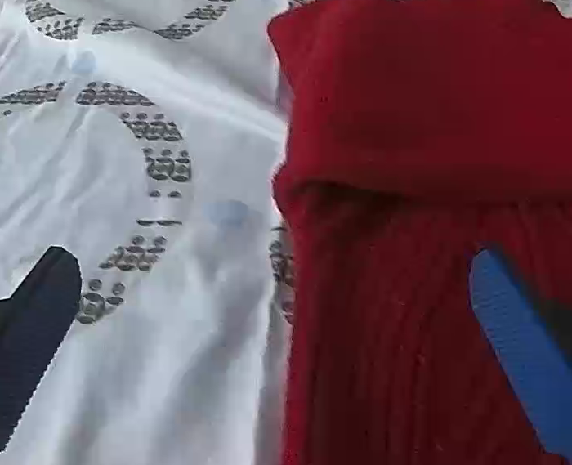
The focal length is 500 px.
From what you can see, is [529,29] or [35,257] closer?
[35,257]

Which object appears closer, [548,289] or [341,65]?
[548,289]

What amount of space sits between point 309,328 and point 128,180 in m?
0.110

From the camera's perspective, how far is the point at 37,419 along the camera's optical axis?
157 millimetres

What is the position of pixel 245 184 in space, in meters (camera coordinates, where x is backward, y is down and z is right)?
(-0.218, -0.021, -0.017)

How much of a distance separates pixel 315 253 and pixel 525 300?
9.2cm

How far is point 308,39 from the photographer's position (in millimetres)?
229

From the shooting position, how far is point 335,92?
19.2 centimetres

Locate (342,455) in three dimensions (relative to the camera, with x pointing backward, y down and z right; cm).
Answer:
(-14.3, 6.9, 1.7)

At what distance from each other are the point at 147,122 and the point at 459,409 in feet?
0.634

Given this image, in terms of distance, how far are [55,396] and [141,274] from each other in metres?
0.060

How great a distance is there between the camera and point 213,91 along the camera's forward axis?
246 mm

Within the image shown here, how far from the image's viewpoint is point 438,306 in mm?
169

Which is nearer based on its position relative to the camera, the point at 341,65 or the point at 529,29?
the point at 341,65

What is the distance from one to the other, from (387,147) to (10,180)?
0.177m

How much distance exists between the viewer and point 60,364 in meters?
0.170

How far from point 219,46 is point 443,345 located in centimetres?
20.9

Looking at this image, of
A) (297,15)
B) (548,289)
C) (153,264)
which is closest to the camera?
(548,289)

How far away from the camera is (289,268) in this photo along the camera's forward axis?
0.193 metres

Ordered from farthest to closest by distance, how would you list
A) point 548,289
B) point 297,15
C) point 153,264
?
point 297,15 > point 153,264 > point 548,289

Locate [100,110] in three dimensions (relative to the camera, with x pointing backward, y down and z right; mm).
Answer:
(-249, -62, -98)

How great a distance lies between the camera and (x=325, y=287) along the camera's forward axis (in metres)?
0.174

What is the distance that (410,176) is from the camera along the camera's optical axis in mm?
178
